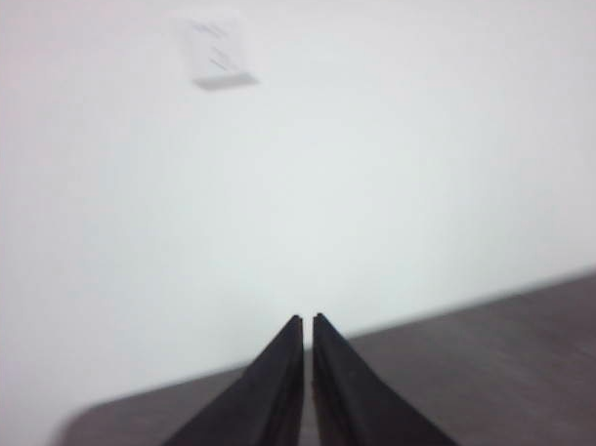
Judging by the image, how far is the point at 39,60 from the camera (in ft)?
1.929

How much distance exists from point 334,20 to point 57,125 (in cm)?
42.0

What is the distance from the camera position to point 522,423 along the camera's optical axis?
571mm

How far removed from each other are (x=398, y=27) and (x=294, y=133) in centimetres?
23.0

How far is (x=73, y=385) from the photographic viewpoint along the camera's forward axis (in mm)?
712

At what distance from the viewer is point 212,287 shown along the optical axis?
2.371 ft

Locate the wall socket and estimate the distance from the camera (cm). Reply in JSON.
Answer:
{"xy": [217, 52], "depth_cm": 63.6}

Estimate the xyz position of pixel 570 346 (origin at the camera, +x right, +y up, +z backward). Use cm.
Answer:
(43.3, -19.8, -70.0)

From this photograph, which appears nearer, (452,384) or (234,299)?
(452,384)

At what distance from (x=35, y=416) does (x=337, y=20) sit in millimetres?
770

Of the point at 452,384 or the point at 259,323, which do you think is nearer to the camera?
the point at 452,384

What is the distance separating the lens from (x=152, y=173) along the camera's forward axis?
656 mm

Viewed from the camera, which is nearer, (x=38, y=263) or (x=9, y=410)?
(x=38, y=263)

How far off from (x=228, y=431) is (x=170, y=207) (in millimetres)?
632

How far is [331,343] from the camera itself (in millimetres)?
102

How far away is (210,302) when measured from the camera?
72.9cm

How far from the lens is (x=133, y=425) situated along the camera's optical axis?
26.98 inches

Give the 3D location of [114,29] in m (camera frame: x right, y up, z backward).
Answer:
(-0.244, 0.258, -0.600)
